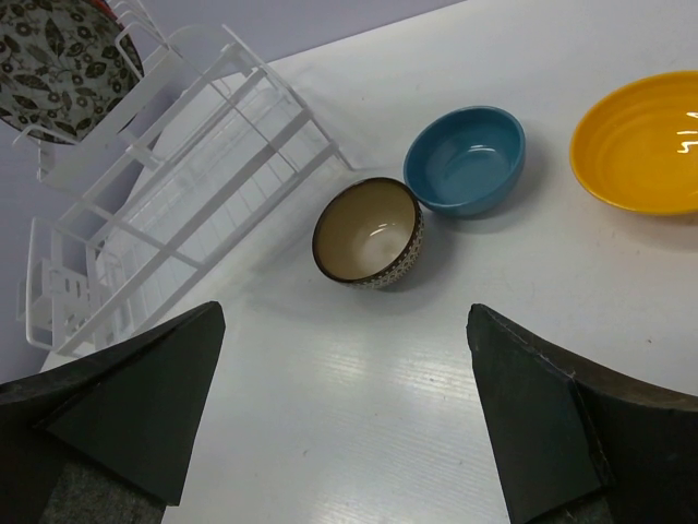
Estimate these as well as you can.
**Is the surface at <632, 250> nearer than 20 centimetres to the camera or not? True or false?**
false

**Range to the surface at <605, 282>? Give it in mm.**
Somewhere near 335 millimetres.

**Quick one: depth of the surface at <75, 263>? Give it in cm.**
Looks like 77.3 centimetres.

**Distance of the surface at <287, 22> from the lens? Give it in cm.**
Roughly 68.6 centimetres from the viewpoint.

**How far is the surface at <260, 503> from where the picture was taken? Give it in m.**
The camera is 0.394 metres from the surface at <260, 503>.

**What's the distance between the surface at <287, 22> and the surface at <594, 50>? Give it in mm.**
I'd say 467 millimetres.

